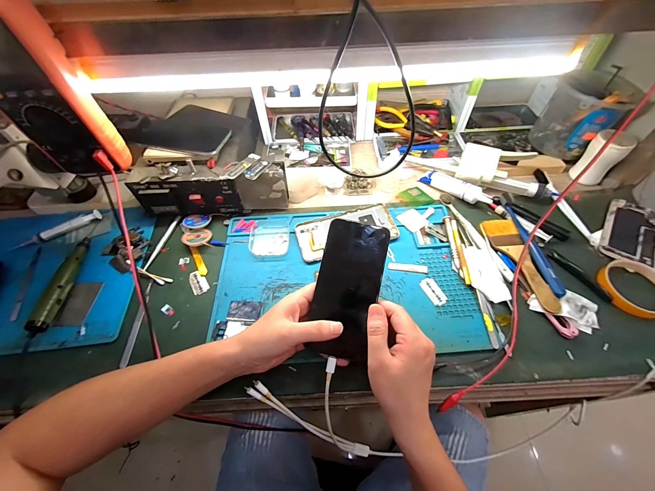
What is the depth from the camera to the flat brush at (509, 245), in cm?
41.6
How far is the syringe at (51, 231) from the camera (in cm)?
47.0
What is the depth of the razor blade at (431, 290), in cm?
39.9
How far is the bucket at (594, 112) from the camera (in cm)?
51.7
